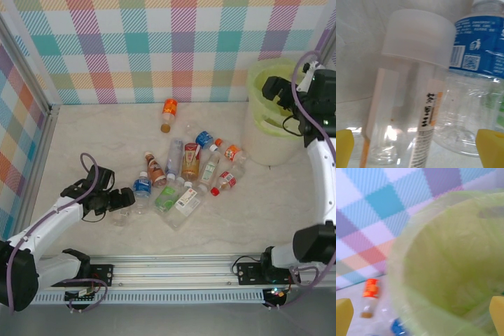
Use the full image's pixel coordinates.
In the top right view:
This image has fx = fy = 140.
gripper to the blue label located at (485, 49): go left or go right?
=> right
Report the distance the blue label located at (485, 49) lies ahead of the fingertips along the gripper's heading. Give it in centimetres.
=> 4.2
